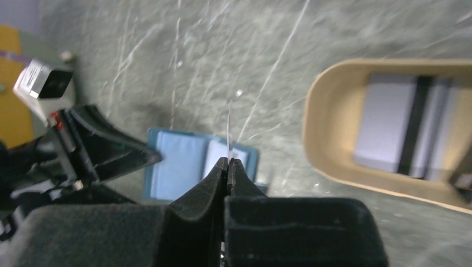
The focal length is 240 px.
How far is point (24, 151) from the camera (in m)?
0.293
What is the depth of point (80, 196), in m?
0.515
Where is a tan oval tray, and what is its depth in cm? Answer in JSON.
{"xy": [337, 94], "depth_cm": 24.0}
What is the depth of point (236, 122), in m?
0.309
